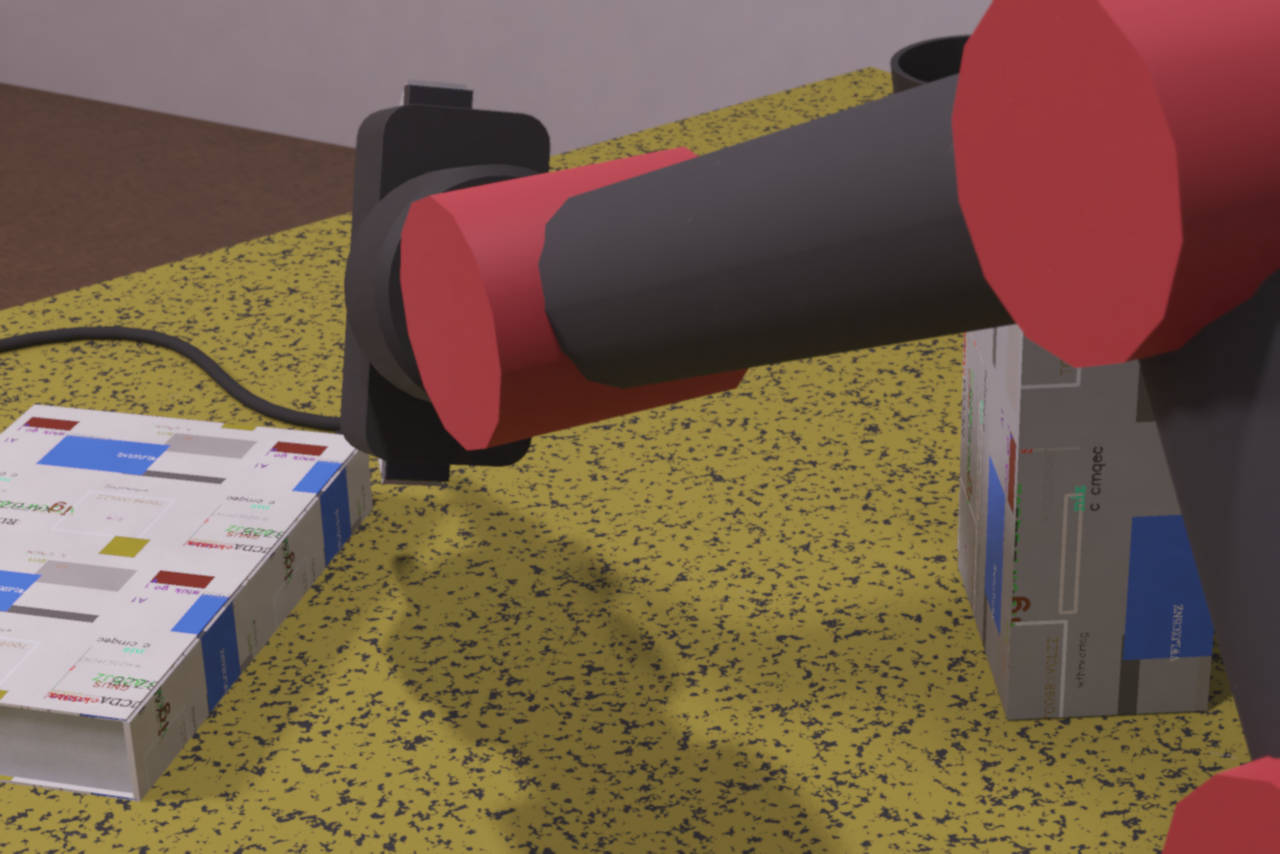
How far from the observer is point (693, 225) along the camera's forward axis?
1.663ft

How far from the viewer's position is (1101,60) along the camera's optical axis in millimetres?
373

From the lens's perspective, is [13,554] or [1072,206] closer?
[1072,206]

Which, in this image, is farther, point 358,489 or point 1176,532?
point 358,489

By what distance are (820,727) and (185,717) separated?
0.618 ft

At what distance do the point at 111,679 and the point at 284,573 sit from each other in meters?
0.093

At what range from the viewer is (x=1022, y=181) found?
0.399 meters

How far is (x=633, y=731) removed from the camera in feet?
2.454

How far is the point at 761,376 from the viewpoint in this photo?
974mm

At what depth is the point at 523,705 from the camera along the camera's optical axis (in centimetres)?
76.3

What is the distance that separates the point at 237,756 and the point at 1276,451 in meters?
0.432

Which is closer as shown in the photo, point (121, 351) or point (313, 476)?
point (313, 476)

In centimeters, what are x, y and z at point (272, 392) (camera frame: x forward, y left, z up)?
(97.3, 14.2, 1.3)

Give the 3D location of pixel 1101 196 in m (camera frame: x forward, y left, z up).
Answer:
(0.380, -0.070, 0.035)

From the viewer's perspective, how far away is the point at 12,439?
0.877 metres

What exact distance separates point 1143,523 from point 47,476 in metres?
0.368

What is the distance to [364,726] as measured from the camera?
0.755 metres
